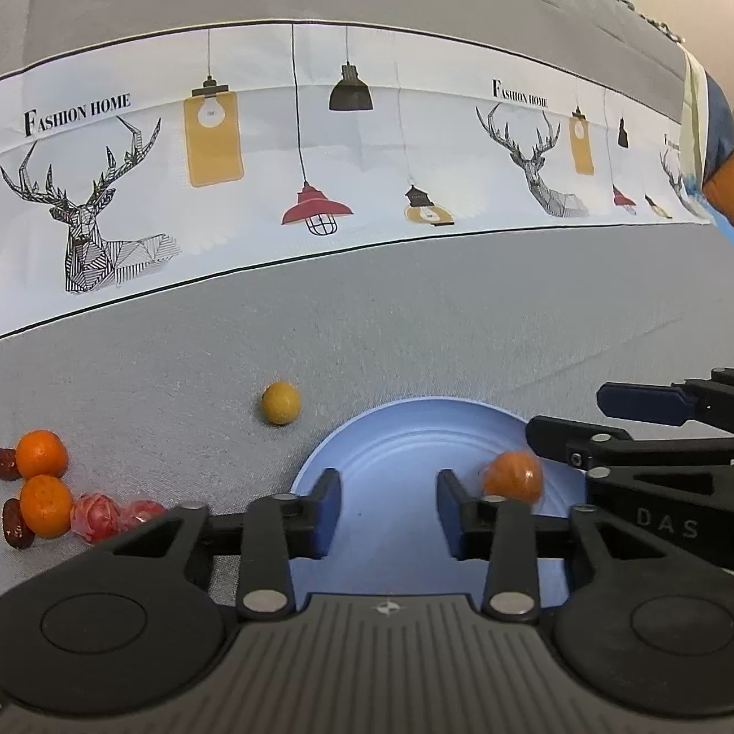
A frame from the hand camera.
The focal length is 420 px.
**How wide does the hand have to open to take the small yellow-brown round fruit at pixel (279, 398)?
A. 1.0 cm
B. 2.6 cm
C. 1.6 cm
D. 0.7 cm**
B

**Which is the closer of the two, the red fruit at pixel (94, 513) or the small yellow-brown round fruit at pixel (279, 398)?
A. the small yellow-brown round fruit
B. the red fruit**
B

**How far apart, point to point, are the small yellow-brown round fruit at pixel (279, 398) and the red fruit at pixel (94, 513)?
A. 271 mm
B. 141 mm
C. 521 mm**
B

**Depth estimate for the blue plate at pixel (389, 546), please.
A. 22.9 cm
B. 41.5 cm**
A

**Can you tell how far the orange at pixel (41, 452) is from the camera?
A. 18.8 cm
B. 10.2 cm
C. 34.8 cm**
A

